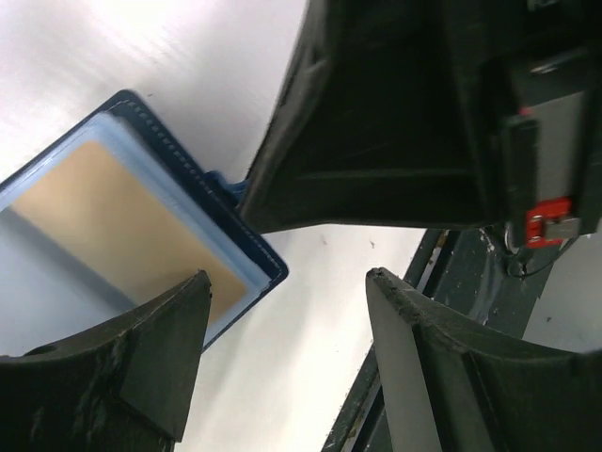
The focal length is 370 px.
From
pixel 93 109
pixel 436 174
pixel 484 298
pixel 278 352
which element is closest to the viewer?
pixel 436 174

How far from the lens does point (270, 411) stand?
198 millimetres

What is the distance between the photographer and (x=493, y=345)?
7.1cm

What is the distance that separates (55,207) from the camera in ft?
0.418

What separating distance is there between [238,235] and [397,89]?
9.5cm

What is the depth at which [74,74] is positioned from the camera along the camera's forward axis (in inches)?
5.54

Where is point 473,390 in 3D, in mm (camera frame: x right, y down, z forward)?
(28, 27, 61)

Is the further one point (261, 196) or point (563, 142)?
point (261, 196)

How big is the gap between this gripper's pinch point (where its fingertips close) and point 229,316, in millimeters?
33

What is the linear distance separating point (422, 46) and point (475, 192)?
45mm

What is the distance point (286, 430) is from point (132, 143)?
0.554 feet

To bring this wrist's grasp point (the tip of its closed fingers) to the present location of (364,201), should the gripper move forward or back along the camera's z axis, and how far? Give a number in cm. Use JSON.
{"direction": "back", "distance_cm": 3.5}

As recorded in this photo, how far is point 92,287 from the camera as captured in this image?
0.453 ft

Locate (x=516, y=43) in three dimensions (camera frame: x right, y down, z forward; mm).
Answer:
(31, -27, 54)

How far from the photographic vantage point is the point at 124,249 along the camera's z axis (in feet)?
0.453

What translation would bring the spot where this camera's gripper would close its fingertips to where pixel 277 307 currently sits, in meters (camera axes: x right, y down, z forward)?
(-0.008, 0.022, 0.046)

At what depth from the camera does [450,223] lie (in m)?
0.101

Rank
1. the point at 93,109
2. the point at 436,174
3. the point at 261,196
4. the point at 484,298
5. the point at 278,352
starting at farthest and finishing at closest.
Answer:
the point at 484,298
the point at 278,352
the point at 93,109
the point at 261,196
the point at 436,174

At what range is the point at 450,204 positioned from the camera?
0.334 ft

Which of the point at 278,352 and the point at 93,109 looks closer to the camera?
the point at 93,109

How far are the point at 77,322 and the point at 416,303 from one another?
0.405ft

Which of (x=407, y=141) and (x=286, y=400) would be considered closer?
(x=407, y=141)

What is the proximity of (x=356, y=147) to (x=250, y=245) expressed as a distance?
0.078 metres

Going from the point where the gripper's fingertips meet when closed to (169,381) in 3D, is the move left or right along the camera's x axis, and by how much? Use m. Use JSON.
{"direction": "left", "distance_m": 0.035}

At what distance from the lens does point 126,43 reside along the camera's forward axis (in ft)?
0.488

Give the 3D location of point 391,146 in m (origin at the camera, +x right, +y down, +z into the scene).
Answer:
(0.022, -0.021, 0.092)

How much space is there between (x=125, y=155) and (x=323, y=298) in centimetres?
12.7
